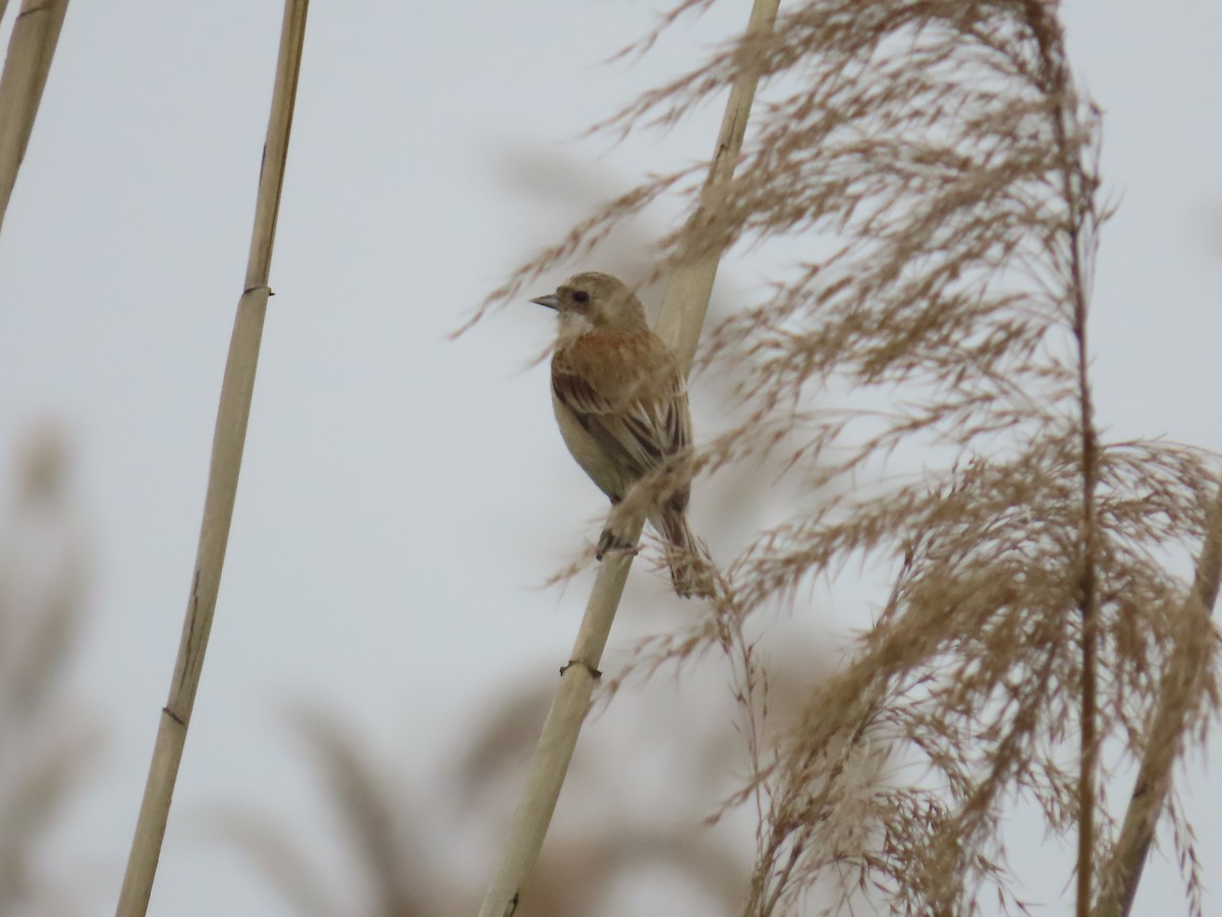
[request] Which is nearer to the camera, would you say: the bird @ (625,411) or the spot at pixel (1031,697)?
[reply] the spot at pixel (1031,697)
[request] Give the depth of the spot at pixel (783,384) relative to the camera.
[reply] roughly 372 mm
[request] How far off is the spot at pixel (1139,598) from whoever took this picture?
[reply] roughly 372 mm
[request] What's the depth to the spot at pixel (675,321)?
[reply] roughly 475 mm
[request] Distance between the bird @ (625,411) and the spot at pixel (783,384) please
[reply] roughly 233 mm
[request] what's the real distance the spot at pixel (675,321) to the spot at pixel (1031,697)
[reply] roughly 141 mm
